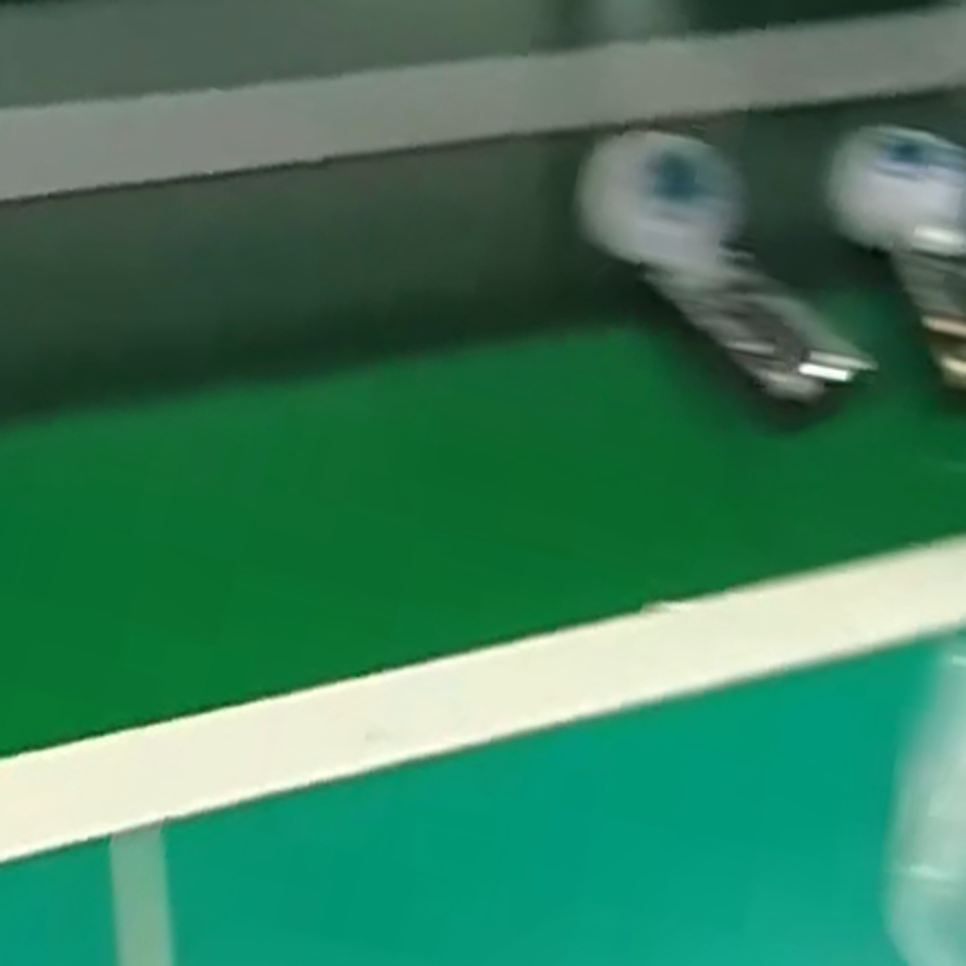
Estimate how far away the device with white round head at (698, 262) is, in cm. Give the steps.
Endpoints: (595, 142), (862, 374)
Real size ≈ 16.6 cm
Size in the image = √((862 - 595)² + (374 - 142)²) = 354 px
Focal length ≈ 1500 px
Depth = focal length · real size / size in the image = 1500 · 16.6 / 354 = 70.3 cm
